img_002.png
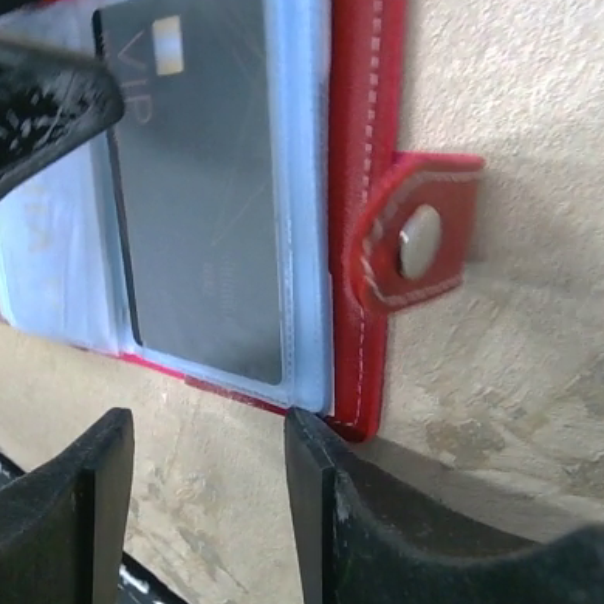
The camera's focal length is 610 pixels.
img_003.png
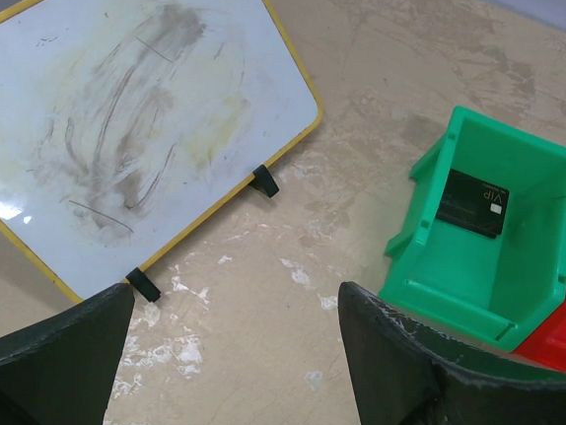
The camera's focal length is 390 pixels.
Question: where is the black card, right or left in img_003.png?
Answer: Right

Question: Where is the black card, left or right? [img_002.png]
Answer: Left

